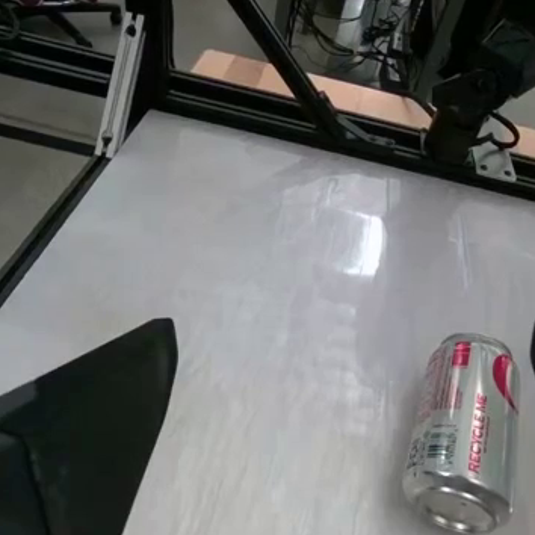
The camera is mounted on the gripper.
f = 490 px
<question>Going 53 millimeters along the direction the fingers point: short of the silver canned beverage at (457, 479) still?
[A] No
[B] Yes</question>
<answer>B</answer>
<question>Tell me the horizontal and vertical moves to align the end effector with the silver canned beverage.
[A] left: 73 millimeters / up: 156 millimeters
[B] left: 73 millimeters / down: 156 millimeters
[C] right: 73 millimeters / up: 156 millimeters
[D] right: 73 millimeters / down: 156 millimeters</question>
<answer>D</answer>
